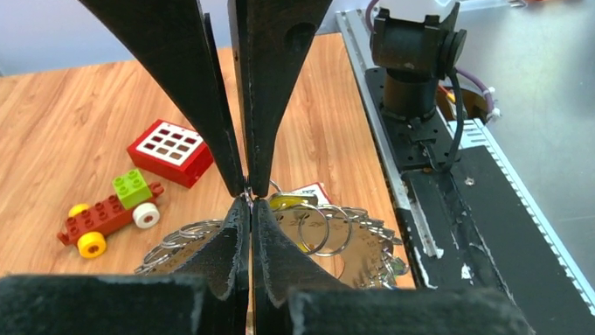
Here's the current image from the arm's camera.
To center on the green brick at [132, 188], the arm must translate left.
